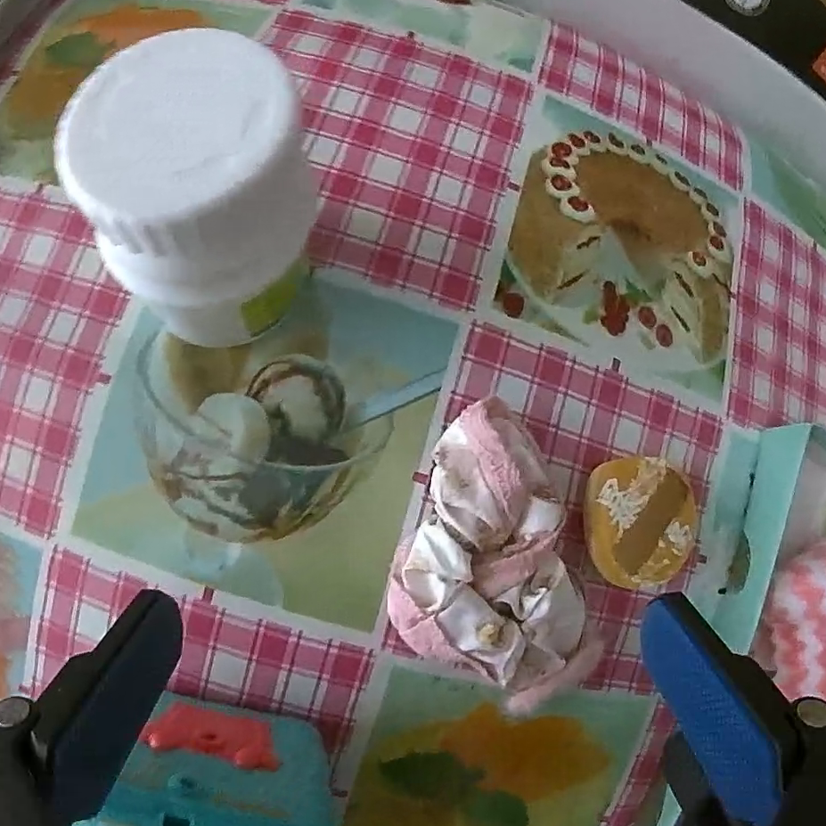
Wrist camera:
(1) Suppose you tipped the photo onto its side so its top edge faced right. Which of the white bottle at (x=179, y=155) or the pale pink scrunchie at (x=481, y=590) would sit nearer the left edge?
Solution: The pale pink scrunchie.
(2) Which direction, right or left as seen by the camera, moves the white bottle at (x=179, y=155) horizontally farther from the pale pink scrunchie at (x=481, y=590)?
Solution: Left.
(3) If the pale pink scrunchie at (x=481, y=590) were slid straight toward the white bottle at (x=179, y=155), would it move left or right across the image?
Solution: Left.
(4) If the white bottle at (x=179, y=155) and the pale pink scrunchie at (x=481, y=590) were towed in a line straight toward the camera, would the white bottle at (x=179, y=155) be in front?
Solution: Yes.
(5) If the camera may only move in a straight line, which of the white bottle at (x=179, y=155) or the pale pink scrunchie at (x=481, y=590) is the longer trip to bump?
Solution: The pale pink scrunchie.
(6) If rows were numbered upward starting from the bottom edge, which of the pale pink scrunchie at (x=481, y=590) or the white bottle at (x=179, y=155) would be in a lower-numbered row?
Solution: The pale pink scrunchie.
